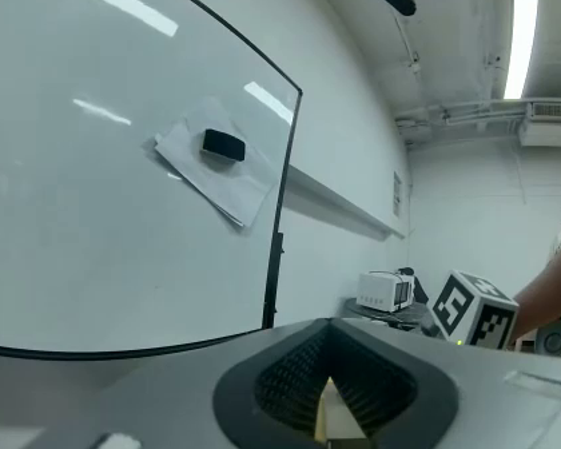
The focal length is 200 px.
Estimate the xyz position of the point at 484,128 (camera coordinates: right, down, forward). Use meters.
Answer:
(3.206, -1.645, 2.019)

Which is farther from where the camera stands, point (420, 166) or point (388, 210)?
point (420, 166)

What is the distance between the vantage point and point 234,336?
0.54 metres

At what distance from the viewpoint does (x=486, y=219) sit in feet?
6.50

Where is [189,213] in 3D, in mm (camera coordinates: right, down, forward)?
(-212, -26, 467)

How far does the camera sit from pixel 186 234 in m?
0.46

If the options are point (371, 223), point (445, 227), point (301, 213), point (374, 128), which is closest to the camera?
point (301, 213)

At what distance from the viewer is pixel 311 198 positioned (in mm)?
1353

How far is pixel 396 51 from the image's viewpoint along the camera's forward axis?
1497mm

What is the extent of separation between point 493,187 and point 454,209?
73.9cm

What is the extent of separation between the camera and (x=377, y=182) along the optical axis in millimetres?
1834

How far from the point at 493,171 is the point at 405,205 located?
161.8cm

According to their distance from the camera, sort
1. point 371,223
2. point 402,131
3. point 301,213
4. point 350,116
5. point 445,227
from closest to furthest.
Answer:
1. point 301,213
2. point 350,116
3. point 371,223
4. point 445,227
5. point 402,131

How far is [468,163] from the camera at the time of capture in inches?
90.15

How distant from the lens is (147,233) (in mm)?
406

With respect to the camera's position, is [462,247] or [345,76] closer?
[345,76]

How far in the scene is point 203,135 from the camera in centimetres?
47.6

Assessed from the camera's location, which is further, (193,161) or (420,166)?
(420,166)

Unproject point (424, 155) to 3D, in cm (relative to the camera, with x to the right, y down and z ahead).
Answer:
(249.0, -127.3, 286.7)

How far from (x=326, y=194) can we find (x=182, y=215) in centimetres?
102.8

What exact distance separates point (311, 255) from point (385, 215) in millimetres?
1228

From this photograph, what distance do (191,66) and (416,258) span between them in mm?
3402

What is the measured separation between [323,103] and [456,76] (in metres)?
2.17
